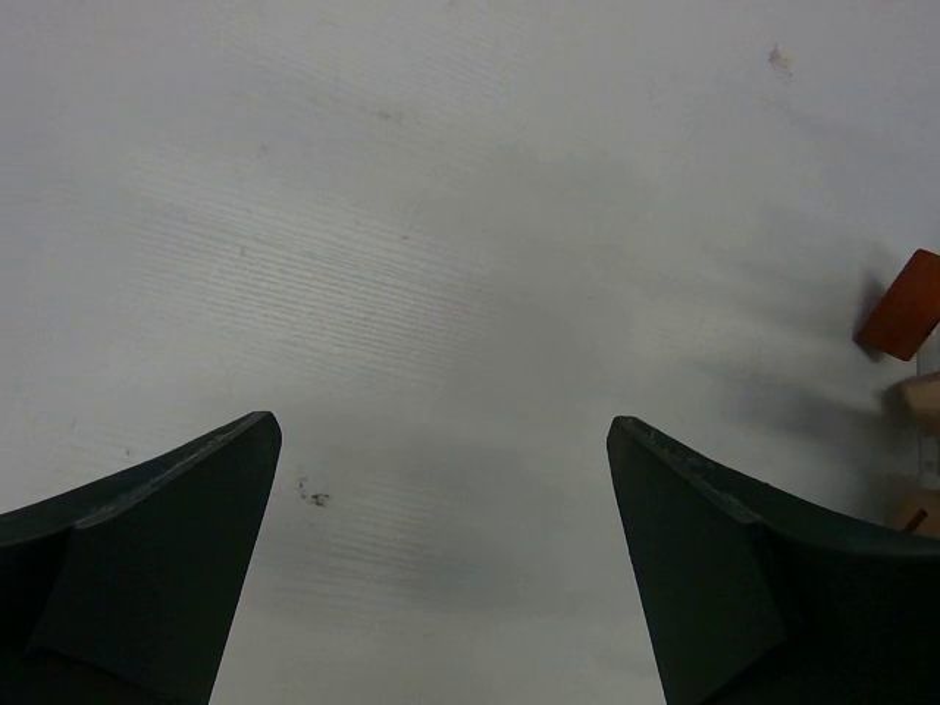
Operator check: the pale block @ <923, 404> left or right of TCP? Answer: right
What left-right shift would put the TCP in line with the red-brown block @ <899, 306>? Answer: right by 25.3 centimeters
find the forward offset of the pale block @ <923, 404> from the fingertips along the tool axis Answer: 11.1 centimeters
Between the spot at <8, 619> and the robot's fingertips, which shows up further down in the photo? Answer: the spot at <8, 619>
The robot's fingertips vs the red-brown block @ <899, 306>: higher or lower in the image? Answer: lower
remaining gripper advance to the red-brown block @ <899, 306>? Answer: 15.0 centimeters
